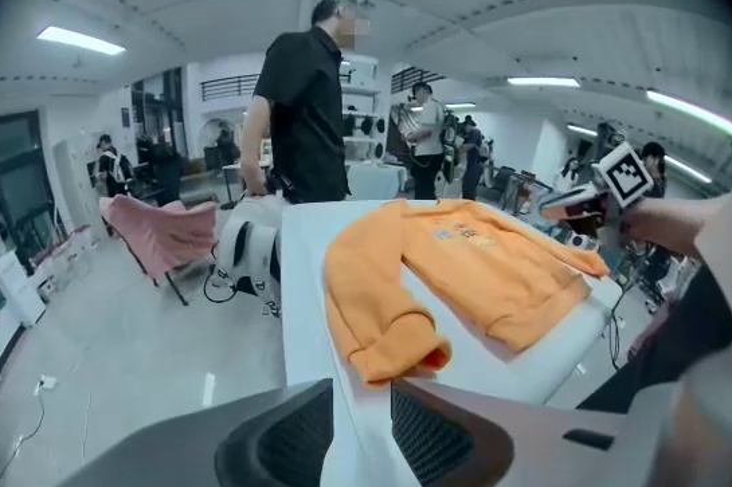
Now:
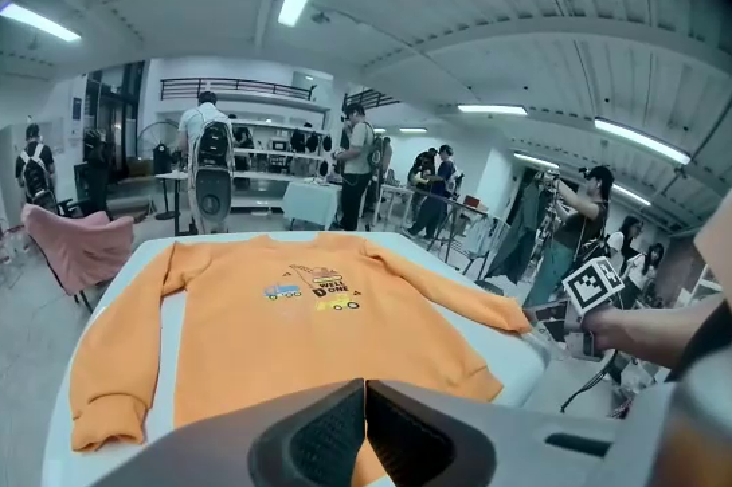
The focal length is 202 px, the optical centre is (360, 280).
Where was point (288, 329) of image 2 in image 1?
[469, 257]
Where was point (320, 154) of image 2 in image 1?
[373, 137]
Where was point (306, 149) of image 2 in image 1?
[358, 132]
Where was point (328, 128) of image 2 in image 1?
[380, 110]
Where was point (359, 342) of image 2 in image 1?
[514, 267]
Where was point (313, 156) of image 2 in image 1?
[365, 139]
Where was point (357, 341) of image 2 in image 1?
[513, 266]
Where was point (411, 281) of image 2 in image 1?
[522, 235]
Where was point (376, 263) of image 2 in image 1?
[493, 223]
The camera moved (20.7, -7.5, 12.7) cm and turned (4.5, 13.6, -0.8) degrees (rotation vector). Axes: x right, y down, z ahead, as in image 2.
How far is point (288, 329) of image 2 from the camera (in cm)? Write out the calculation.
Match in image 1: (469, 257)
Lens distortion: too large to triangulate
Depth: about 25.3 cm
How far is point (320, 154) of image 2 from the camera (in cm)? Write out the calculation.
Match in image 1: (373, 137)
Lens distortion: too large to triangulate
Depth: about 299.0 cm
